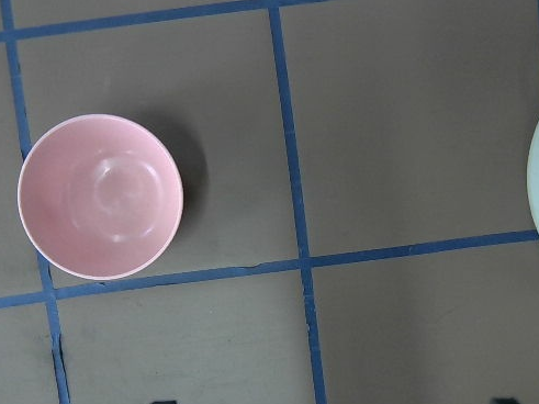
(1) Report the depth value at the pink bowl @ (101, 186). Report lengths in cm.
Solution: 46.0 centimetres or so.
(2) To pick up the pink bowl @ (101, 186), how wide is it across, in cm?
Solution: I'd say 13.5 centimetres.
